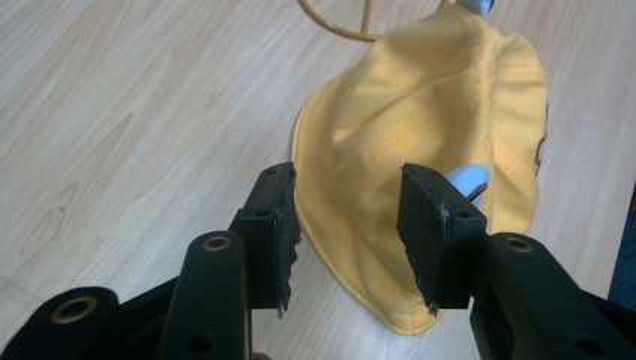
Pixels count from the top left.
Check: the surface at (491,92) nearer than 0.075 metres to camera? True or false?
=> False.
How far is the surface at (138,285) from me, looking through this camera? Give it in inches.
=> 9.3 inches.
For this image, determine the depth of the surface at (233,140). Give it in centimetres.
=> 27.4 centimetres.
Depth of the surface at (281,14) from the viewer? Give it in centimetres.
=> 31.6 centimetres.
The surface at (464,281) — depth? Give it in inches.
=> 3.1 inches.
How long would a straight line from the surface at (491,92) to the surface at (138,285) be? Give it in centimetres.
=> 25.6 centimetres.
